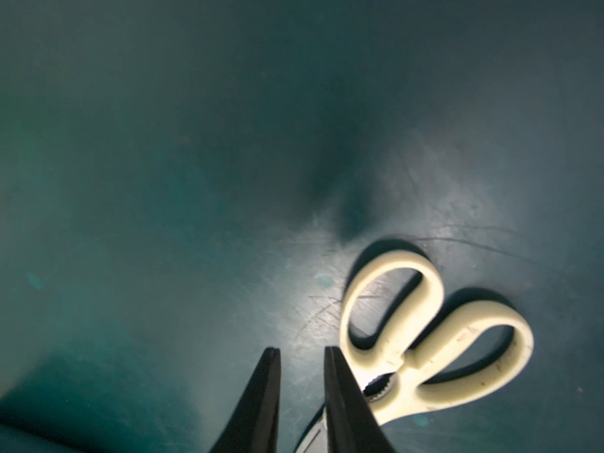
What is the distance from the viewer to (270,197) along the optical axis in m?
0.13

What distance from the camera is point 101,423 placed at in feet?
0.72

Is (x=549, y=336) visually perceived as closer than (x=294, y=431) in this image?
Yes

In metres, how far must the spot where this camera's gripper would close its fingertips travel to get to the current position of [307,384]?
0.08

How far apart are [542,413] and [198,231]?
0.21 metres

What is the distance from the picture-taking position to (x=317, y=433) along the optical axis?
0.17 meters

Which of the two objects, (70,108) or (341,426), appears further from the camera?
(70,108)

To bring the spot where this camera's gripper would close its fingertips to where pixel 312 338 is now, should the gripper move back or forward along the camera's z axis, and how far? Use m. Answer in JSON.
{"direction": "forward", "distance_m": 0.056}

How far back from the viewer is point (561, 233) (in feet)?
0.36

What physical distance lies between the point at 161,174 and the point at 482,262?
0.16 m

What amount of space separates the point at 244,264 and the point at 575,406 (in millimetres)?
184

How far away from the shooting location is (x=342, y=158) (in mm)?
116

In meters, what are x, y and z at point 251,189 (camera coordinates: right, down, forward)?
(-0.026, -0.018, 0.127)

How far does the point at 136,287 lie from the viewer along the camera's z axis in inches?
6.38

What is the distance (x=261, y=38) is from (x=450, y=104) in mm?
81

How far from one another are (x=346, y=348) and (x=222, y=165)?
10.9cm

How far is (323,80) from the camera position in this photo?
107 millimetres

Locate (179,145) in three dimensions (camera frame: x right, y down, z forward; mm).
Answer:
(-63, -38, 125)

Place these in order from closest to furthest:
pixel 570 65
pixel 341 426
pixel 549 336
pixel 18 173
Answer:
pixel 341 426, pixel 570 65, pixel 549 336, pixel 18 173

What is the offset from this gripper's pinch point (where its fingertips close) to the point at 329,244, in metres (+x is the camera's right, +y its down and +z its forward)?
(0.014, -0.042, 0.035)

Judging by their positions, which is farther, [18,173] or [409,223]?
[18,173]

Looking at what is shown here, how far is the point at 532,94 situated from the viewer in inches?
3.89

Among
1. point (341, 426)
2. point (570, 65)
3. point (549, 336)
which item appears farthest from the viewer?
point (549, 336)

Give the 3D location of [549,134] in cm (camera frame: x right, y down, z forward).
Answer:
(9.4, -3.3, 10.2)

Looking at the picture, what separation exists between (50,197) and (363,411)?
20.3 cm

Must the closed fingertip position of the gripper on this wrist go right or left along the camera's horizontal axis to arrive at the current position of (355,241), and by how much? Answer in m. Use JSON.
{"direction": "right", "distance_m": 0.027}

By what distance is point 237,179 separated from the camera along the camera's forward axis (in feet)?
0.41
